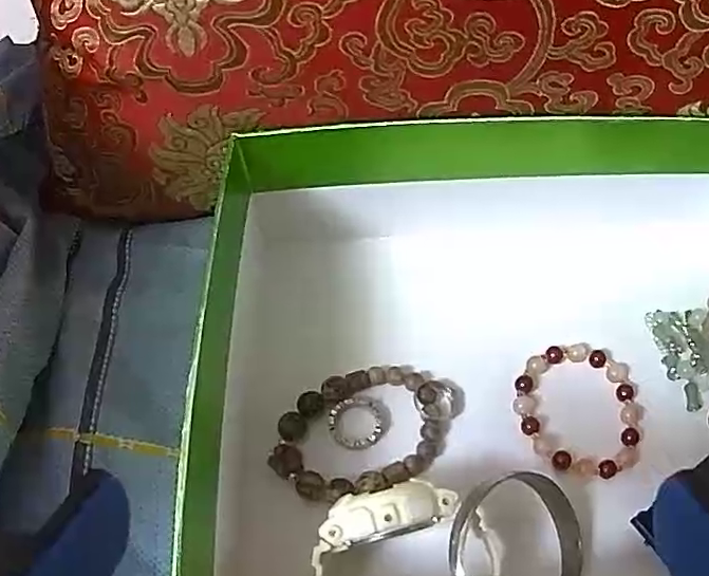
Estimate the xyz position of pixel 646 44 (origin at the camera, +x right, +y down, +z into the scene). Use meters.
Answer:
(0.110, -0.093, 0.218)

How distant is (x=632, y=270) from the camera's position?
0.239 metres

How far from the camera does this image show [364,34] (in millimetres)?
223

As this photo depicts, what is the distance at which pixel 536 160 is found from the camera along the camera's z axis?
26.2 cm

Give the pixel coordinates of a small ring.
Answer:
[358,428]

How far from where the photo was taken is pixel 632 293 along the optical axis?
0.233 m

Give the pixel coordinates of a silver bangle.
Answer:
[517, 554]

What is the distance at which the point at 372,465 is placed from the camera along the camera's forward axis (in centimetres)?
20.3

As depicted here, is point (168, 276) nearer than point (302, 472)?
No

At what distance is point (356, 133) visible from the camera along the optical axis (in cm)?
25.3

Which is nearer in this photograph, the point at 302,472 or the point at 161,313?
the point at 302,472

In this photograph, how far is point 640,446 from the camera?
0.195m

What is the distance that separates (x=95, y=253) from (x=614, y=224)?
0.225m

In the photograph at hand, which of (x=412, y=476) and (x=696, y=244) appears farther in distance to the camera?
(x=696, y=244)

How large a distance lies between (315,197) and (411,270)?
58 millimetres

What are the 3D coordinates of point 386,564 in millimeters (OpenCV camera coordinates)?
(9, 82, 181)

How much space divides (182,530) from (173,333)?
9.4cm

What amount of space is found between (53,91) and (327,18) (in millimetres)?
120

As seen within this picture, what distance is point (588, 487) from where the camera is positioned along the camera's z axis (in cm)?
18.9
